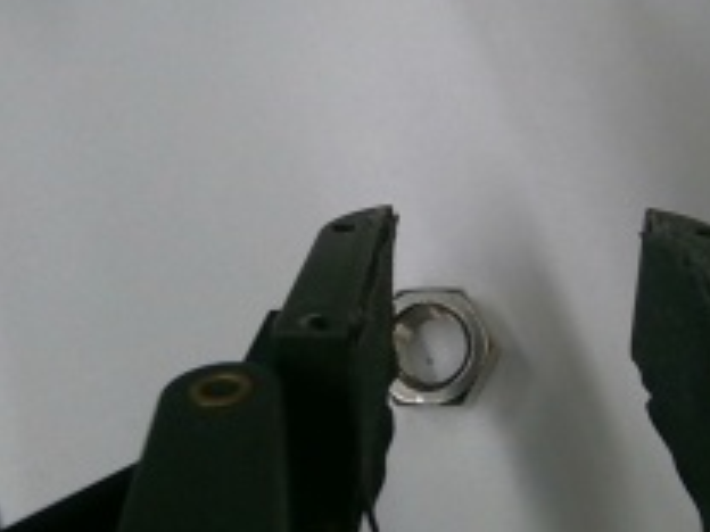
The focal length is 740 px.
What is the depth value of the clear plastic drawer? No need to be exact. not found
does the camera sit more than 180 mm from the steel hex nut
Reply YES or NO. NO
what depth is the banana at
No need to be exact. not in this picture
